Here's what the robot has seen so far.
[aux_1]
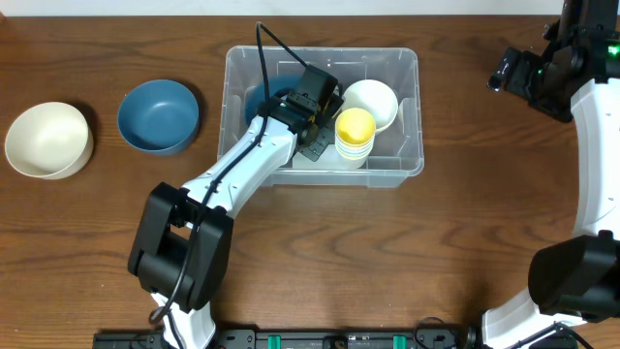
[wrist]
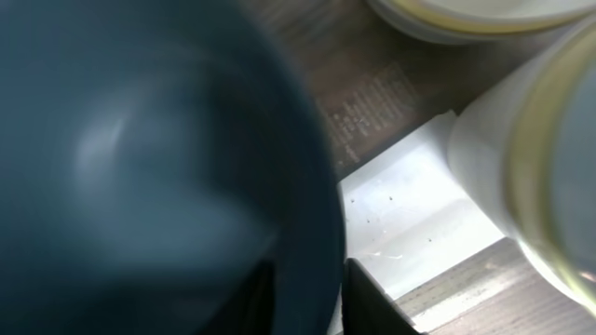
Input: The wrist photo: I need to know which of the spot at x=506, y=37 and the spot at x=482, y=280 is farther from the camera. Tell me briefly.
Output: The more distant is the spot at x=482, y=280.
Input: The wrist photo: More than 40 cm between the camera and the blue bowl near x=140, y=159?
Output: nope
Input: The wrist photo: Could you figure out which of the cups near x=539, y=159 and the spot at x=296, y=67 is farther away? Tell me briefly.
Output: The spot at x=296, y=67 is the more distant one.
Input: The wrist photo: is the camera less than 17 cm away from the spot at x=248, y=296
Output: yep
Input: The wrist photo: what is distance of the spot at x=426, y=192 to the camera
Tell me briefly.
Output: Its depth is about 16.1 cm.
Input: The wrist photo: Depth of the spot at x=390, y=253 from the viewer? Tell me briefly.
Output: About 16.7 cm from the camera.
